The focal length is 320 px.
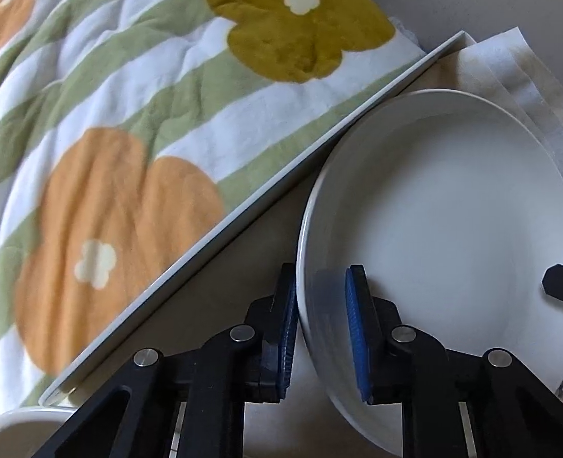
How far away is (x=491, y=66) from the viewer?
120 millimetres

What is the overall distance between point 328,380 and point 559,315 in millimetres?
141

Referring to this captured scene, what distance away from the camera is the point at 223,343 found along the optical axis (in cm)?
7.8

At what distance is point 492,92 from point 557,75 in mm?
441

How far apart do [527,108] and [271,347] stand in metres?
0.165

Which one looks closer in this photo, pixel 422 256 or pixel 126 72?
pixel 422 256

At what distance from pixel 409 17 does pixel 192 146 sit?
0.494 m

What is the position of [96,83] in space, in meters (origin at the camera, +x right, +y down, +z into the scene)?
(-0.236, -0.168, 0.314)

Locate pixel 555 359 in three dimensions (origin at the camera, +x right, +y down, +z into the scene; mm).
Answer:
(141, 77, 111)

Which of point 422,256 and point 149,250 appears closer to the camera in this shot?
point 422,256

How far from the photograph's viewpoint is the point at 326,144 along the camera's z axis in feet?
0.377

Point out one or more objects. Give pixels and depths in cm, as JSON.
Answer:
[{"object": "pale cloth", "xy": [550, 104], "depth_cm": 10.9}, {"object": "flowered blanket", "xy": [128, 94], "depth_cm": 31.9}, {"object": "white deep plate", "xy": [452, 208], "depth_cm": 13.8}]

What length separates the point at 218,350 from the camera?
2.99 inches

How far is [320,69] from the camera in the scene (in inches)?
14.14

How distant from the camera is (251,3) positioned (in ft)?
1.186

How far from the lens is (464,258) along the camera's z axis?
0.137m

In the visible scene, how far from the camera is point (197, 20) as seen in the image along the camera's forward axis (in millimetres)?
340

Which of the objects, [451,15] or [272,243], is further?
[451,15]
